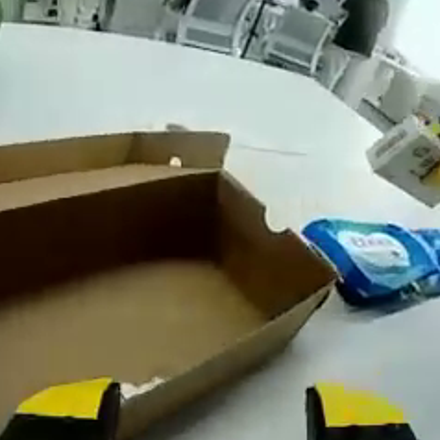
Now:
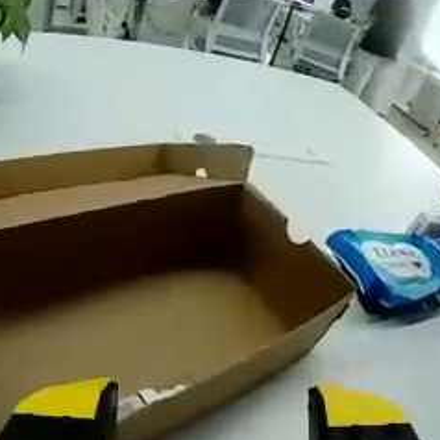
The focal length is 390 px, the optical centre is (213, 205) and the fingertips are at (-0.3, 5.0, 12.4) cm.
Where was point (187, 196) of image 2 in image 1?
[161, 185]
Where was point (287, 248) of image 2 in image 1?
[265, 237]
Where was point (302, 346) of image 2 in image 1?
[281, 336]
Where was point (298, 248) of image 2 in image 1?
[276, 237]
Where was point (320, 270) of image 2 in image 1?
[299, 259]
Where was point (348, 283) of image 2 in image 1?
[327, 273]
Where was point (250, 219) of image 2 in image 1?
[226, 207]
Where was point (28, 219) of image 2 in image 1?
out of view
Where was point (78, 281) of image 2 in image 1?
[50, 272]
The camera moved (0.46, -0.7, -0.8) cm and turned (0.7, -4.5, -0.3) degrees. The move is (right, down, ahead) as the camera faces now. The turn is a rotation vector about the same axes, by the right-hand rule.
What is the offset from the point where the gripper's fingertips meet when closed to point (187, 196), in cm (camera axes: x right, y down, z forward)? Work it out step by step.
Match in image 1: (161, 185)
Lens distortion: small
With the camera's turn undone = (161, 185) rotated by (-0.7, 4.5, 0.3) degrees = (192, 190)
Disparity in y = 190 - 196 = -6 px, too small to triangulate
Depth by eye ~ 34.3 cm
Right of the camera = (x - centre x) * depth / focal length = (187 - 213) * 34.3 / 390 = -2.3 cm
Down from the camera = (y - centre y) * depth / focal length = (196 - 205) * 34.3 / 390 = -0.8 cm
From the fingertips = (right, down, depth) - fingertips = (-2.3, -0.8, 34.3) - (-0.3, 5.0, 12.4) = (-2.0, -5.8, 21.9) cm
Would closing now pinch that exact spot? no
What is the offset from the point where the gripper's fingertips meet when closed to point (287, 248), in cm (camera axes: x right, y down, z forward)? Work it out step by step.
Match in image 1: (265, 237)
Lens distortion: small
With the camera's turn undone = (265, 237) rotated by (-0.7, 4.5, 0.3) degrees = (296, 243)
Disparity in x = 296 - 287 = 9 px, too small to triangulate
Depth by eye ~ 34.5 cm
Right of the camera = (x - centre x) * depth / focal length = (287 - 213) * 34.5 / 390 = 6.5 cm
Down from the camera = (y - centre y) * depth / focal length = (248 - 205) * 34.5 / 390 = 3.8 cm
From the fingertips = (right, down, depth) - fingertips = (6.5, 3.8, 34.5) - (-0.3, 5.0, 12.4) = (6.8, -1.2, 22.1) cm
Would closing now pinch that exact spot? no
